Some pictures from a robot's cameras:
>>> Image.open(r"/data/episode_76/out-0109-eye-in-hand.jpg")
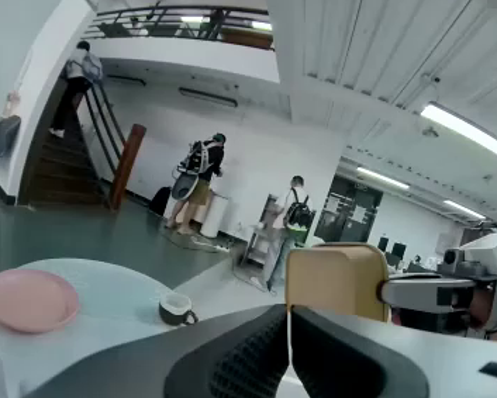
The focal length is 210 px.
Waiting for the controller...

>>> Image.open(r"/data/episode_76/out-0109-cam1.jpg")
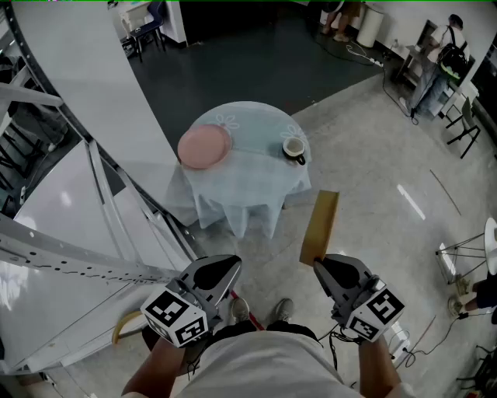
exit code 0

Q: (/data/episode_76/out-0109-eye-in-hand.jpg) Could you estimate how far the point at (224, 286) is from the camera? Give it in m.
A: 2.74
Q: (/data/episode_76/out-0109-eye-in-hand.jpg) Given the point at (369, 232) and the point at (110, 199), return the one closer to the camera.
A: point at (110, 199)
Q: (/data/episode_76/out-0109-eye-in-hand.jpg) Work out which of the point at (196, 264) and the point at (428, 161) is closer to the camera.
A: point at (196, 264)
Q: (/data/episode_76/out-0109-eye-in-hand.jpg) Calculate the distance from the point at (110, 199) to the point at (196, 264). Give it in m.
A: 1.82
